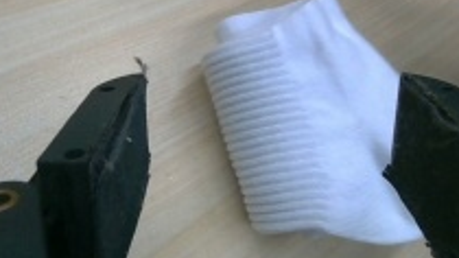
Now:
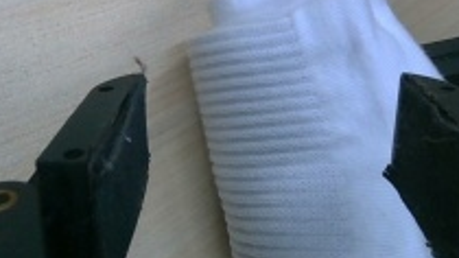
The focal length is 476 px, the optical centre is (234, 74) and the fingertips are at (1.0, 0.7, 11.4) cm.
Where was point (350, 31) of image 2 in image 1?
[313, 36]
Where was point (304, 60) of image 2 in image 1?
[283, 59]
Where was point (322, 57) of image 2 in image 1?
[295, 56]
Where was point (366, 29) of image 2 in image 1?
[324, 33]
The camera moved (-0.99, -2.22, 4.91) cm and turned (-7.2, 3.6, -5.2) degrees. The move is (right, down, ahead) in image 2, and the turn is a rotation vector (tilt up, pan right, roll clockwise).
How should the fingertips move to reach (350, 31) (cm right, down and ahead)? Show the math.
Same point in image 1: (313, 36)
Lens distortion: small
Corrected for the turn = (313, 36) rotated by (7.2, -3.6, 5.2) degrees = (290, -18)
Parallax in x = 290 − 350 = -60 px
Pixels from centre = 290 − 234 = 56 px
Depth = (focal length × move right − pixels from centre × move ahead) / parallax = (476 × (-0.99) − 56 × 4.91) / (-60) = (-471.24 − 274.96) / (-60) = -746.2 / (-60) = 12.4 cm
Right of the camera = (x − centre x) × depth / focal length = (350 − 234) × 12.4 / 476 = 3.0 cm
Down from the camera = (y − centre y) × depth / focal length = (31 − 74) × 12.4 / 476 = -1.1 cm
From the fingertips = (right, down, depth) − fingertips = (3.0, -1.1, 12.4) − (1.0, 0.7, 11.4) = (2.0, -1.8, 1.0) cm
Between the fingers? no
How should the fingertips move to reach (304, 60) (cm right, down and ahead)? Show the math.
Same point in image 1: (283, 59)
Lens distortion: small
Corrected for the turn = (283, 59) rotated by (7.2, -3.6, 5.2) degrees = (257, 2)
Parallax in y = 2 − 60 = -58 px
Pixels from centre = 2 − 74 = -72 px
Depth = (focal length × move down − pixels from centre × move ahead) / parallax = (476 × (-2.22) − (-72) × 4.91) / (-58) = (-1056.72 − (-353.52)) / (-58) = -703.2 / (-58) = 12.1 cm
Right of the camera = (x − centre x) × depth / focal length = (304 − 234) × 12.1 / 476 = 1.8 cm
Down from the camera = (y − centre y) × depth / focal length = (60 − 74) × 12.1 / 476 = -0.4 cm
From the fingertips = (right, down, depth) − fingertips = (1.8, -0.4, 12.1) − (1.0, 0.7, 11.4) = (0.8, -1.1, 0.7) cm
Between the fingers? maybe
